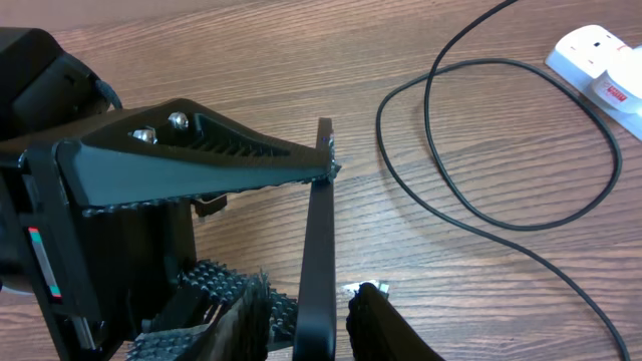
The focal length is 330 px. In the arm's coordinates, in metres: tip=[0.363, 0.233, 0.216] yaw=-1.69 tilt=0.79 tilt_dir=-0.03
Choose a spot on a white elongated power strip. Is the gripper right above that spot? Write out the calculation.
White elongated power strip: pixel (583, 53)
Where the gripper would land: (337, 300)
Error right in the picture ~ 0.261 m
Error up in the picture ~ 0.245 m
Picture right, in the arm's axes = (cos(yaw), sin(yaw)) = (cos(-1.69), sin(-1.69)) = (-0.119, -0.993)
Picture up, in the arm's axes = (-sin(yaw), cos(yaw)) = (0.993, -0.119)
Move = error right * picture right + error up * picture up = 0.261 * (-0.119, -0.993) + 0.245 * (0.993, -0.119) = (0.212, -0.288) m
Goal = tip + move = (0.363, 0.233) + (0.212, -0.288) = (0.575, -0.055) m
Length of the move = sqrt(0.212**2 + (-0.288)**2) = 0.358 m
Lined up (within 0.02 m)? 0.358 >= 0.02, so no
